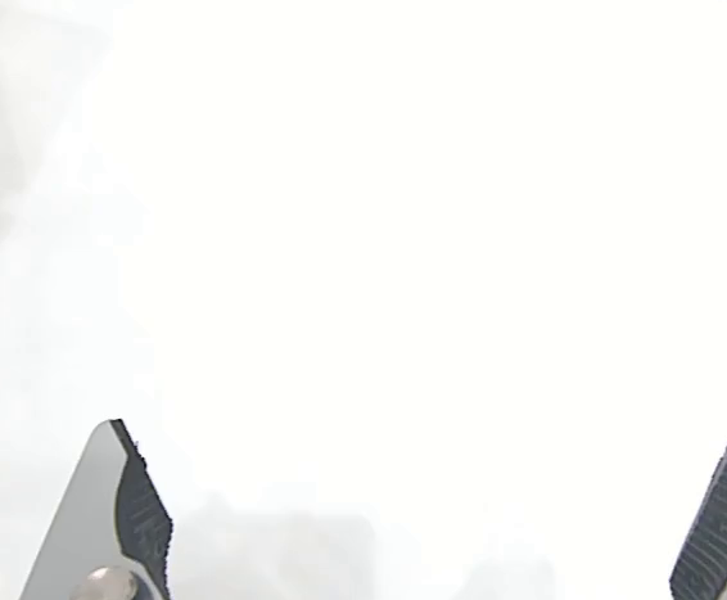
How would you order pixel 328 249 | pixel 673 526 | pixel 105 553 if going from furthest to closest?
1. pixel 328 249
2. pixel 673 526
3. pixel 105 553

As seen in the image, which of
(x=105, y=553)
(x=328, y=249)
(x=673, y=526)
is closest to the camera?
(x=105, y=553)

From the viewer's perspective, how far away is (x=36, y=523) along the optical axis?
8.81 inches

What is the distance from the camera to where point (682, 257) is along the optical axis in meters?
0.282

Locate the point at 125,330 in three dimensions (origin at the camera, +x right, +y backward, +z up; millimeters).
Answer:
(-94, -262, -14)

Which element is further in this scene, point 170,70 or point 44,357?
point 170,70

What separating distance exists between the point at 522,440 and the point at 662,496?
0.059 metres

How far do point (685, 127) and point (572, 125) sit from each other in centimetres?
6.7

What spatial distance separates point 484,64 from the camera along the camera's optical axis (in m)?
0.346

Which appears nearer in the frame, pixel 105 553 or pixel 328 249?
pixel 105 553

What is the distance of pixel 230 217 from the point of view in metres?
0.291

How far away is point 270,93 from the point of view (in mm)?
331

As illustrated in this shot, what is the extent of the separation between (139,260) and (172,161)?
55 millimetres

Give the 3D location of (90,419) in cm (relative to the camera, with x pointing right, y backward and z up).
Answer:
(-10.0, -24.3, -4.5)

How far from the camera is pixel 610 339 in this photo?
260 mm

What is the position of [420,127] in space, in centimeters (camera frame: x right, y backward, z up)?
(2.7, -32.1, 8.5)

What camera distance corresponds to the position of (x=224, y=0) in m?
0.367

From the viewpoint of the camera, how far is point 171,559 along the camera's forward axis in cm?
21.7

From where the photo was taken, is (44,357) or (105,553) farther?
(44,357)

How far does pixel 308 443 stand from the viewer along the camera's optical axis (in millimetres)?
237

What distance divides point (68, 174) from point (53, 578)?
0.249 meters

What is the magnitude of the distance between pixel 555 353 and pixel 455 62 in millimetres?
181
